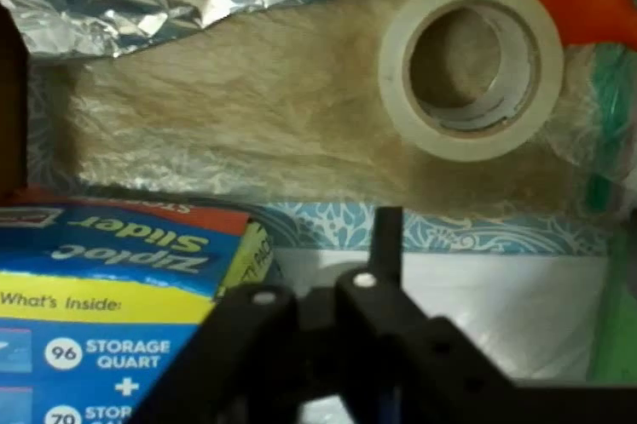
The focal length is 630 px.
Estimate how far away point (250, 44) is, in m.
0.23
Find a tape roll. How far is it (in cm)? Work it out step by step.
Pixel: (476, 131)
Endpoints: (378, 67), (562, 67)
Size in the image = 562 - 378 = 184 px
True size ≈ 5.8 cm
Depth = focal length · true size / size in the image = 630 · 5.8 / 184 = 19.9 cm
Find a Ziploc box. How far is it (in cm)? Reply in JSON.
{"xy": [55, 301], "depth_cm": 18.6}
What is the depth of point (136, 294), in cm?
18.9
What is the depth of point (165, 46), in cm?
23.3
